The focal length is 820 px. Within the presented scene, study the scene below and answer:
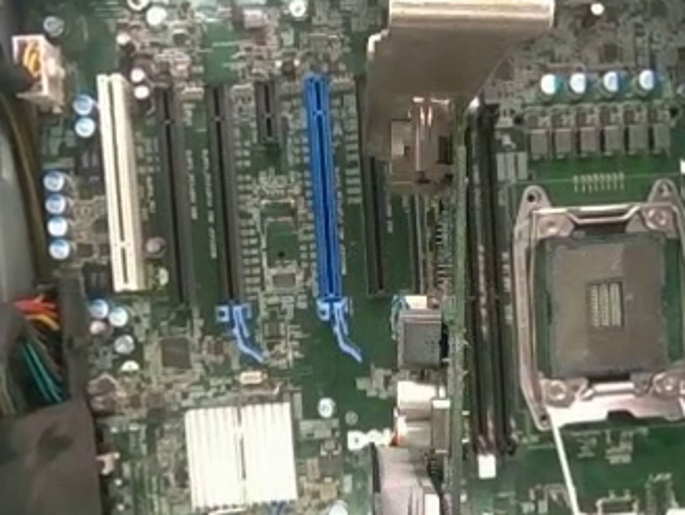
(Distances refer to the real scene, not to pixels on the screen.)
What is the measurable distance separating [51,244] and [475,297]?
17.5 cm

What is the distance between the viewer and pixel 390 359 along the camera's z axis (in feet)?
1.127

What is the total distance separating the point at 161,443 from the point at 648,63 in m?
0.259

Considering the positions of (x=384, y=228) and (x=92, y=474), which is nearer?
(x=92, y=474)

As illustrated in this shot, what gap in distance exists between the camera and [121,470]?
0.342 m

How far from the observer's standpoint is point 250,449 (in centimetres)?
33.7

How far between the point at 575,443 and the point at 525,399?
0.096ft

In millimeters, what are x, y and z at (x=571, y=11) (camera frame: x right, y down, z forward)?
(96, -102, 348)

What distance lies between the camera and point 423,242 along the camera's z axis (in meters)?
0.344

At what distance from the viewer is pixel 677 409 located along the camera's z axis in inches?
13.15

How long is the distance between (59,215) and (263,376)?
10.6 centimetres

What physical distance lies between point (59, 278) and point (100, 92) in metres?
0.075

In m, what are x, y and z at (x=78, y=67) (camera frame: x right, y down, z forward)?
(-0.108, -0.077, 0.348)

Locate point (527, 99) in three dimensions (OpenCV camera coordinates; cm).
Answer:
(7.8, -6.5, 34.7)

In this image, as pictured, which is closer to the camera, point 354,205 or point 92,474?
point 92,474

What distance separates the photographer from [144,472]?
0.342 metres

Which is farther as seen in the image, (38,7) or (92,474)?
(38,7)

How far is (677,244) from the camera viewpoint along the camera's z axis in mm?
344

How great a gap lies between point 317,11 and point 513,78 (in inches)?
3.37

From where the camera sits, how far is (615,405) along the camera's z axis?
1.091ft

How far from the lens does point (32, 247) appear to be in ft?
1.127
